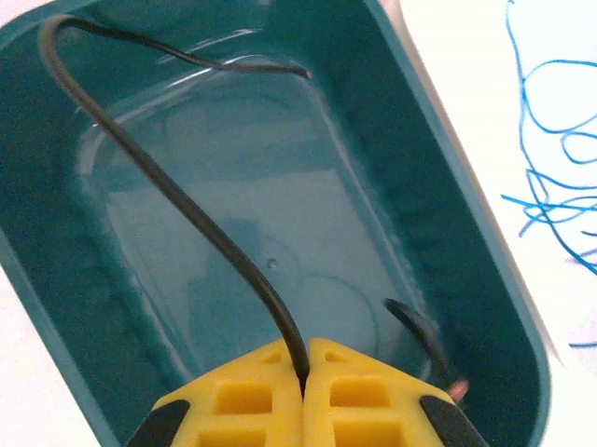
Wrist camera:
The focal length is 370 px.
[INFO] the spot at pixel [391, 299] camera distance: 206 millimeters
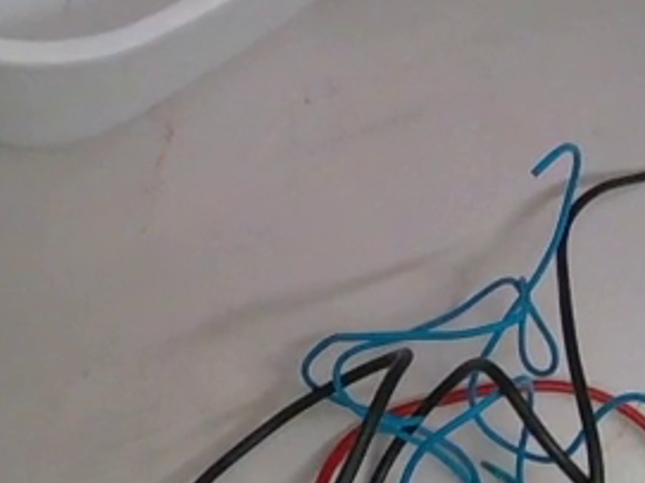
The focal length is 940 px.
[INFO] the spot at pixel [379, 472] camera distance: 240 millimeters
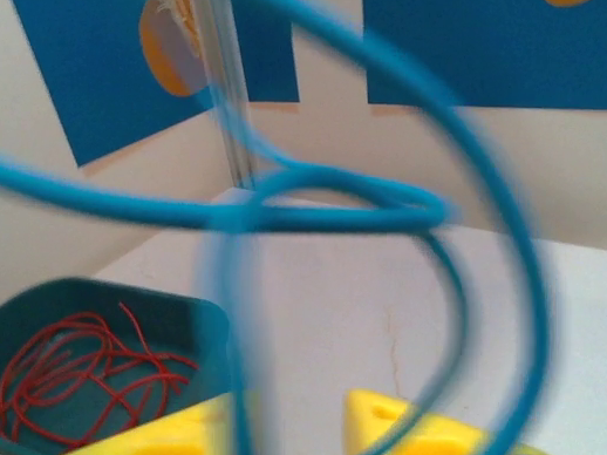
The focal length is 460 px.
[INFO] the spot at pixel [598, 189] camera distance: 525 millimeters
